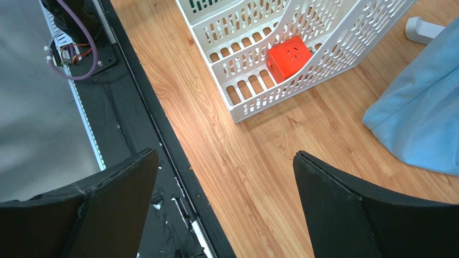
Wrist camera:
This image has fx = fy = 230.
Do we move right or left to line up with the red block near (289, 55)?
Right.

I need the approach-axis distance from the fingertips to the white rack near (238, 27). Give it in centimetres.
Around 36.6 cm.

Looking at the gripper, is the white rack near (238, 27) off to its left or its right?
Right.

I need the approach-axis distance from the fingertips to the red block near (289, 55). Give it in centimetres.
Around 25.6 cm.

